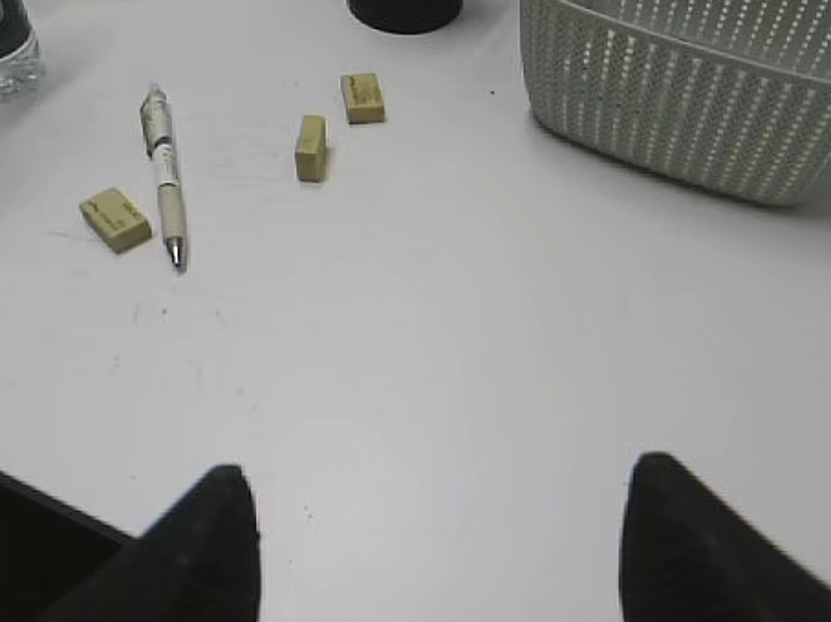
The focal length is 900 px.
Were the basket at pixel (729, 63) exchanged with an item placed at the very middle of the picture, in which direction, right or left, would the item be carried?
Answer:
Right.
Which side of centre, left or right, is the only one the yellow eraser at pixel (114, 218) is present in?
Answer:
Left.
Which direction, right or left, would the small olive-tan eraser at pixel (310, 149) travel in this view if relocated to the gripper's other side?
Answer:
Right.
